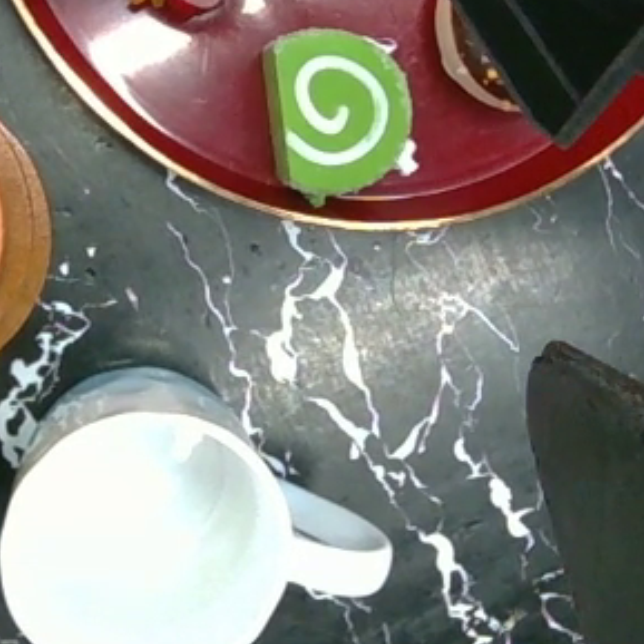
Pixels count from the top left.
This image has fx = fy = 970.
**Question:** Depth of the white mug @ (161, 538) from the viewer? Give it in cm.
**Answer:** Roughly 30 centimetres.

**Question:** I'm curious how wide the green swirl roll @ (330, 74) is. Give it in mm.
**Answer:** About 48 millimetres.

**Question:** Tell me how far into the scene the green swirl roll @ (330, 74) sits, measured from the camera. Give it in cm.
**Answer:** 34 centimetres, roughly.

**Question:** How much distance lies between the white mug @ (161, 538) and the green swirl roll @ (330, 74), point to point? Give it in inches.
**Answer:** The distance is about 7 inches.

